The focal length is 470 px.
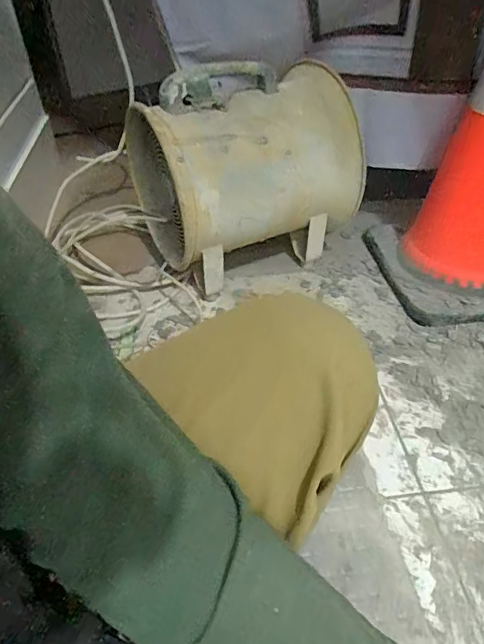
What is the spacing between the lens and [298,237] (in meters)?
1.041

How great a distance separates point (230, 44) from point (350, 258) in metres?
0.606

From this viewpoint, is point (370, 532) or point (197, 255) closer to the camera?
point (370, 532)

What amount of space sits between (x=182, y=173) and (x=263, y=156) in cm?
14.4

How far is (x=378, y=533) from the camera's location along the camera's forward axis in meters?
0.647

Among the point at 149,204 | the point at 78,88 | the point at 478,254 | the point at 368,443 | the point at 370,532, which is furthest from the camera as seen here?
the point at 478,254

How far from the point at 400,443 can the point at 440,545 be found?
0.162 metres

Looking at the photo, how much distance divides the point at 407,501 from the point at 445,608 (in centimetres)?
13.9

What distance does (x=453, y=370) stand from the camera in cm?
86.4

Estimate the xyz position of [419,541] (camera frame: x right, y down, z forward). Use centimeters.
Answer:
(24.4, 30.3, 64.2)

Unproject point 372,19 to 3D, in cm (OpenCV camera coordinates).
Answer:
(22.7, -52.9, 81.4)

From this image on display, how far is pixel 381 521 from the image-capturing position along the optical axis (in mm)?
660

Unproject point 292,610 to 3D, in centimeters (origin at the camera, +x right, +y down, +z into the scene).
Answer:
(2.9, 16.8, 27.1)

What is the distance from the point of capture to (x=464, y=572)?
2.011 ft

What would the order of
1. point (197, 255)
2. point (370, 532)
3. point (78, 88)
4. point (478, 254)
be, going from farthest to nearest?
point (478, 254) > point (78, 88) > point (197, 255) > point (370, 532)

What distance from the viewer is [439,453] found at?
74.3 centimetres

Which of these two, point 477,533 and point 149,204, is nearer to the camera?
point 477,533

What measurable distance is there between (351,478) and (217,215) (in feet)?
1.633

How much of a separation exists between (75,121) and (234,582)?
4.049 feet

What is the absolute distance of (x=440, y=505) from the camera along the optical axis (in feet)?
2.225

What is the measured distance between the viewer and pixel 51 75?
1.171 metres

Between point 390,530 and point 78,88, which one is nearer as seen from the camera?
point 390,530

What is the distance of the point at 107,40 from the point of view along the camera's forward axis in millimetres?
989
